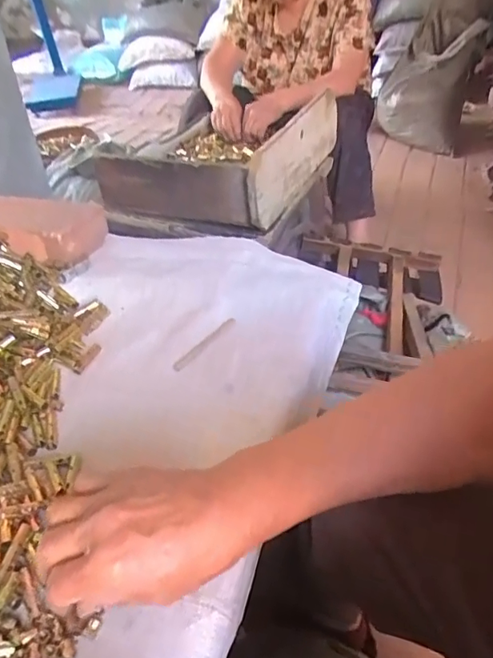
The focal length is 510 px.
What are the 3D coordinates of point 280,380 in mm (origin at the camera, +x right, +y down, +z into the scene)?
(31, 47, 465)

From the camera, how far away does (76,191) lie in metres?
1.447

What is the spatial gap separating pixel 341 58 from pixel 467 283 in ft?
2.393

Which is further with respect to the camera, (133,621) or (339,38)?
(339,38)

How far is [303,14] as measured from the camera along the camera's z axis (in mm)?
1350

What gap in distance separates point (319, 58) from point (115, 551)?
1410 mm

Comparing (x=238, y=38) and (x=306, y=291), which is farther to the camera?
(x=238, y=38)

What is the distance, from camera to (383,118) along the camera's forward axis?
7.392 feet

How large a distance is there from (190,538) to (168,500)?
0.026 m

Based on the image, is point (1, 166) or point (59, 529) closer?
point (59, 529)

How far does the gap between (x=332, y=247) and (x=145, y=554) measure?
881 millimetres

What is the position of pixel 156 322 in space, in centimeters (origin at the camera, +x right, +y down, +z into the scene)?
(-9.9, -0.7, 55.5)

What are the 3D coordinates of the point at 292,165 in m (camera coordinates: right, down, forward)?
(0.095, -0.337, 1.044)

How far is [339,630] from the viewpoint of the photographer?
0.648m

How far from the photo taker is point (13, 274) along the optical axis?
1.976 ft

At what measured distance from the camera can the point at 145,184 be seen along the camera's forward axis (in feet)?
3.229

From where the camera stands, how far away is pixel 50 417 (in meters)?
0.469

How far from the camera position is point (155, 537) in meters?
0.278

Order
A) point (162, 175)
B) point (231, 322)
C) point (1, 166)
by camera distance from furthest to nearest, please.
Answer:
1. point (162, 175)
2. point (1, 166)
3. point (231, 322)

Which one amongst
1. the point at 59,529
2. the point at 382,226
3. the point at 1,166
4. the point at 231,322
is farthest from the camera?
the point at 382,226

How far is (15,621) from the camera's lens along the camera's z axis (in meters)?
0.330

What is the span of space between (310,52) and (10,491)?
54.06 inches

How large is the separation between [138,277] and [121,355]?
0.116m
